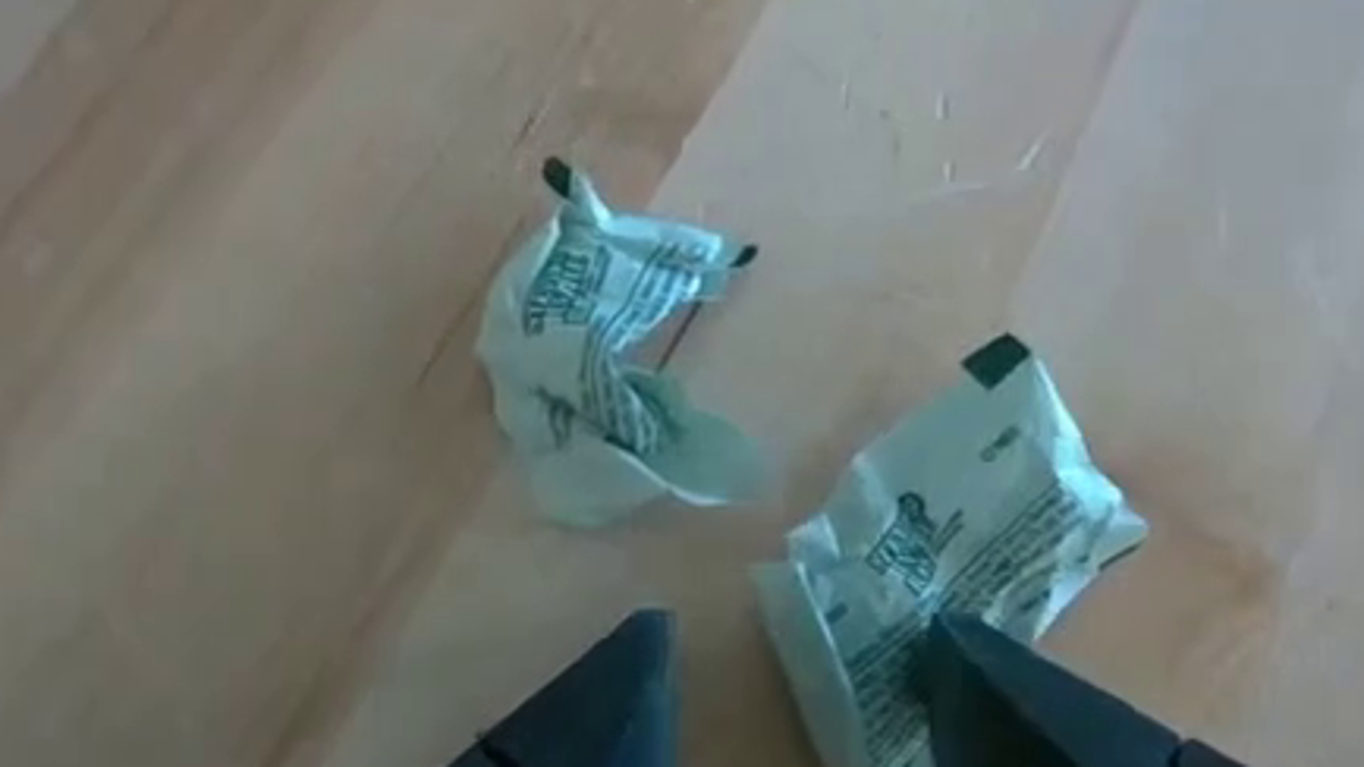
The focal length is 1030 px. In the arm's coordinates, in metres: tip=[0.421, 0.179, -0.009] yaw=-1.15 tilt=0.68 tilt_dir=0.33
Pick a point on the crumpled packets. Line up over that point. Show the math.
Crumpled packets: at (938, 576)
Going straight down, the gripper lands at: (826, 668)
Offset right in the picture: about 0.012 m
Offset up in the picture: about 0.010 m
Picture right, in the arm's axes = (cos(yaw), sin(yaw)) = (cos(-1.15), sin(-1.15)) = (0.408, -0.913)
Picture up, in the arm's axes = (-sin(yaw), cos(yaw)) = (0.913, 0.408)
Move = offset right * picture right + offset up * picture up = 0.012 * (0.408, -0.913) + 0.010 * (0.913, 0.408) = (0.014, -0.007) m
Target = tip + move = (0.421, 0.179) + (0.014, -0.007) = (0.435, 0.172) m
Distance to move = sqrt(0.014^2 + (-0.007)^2) = 0.016 m
Already lined up (within 0.02 m)? 0.016 < 0.02, so yes
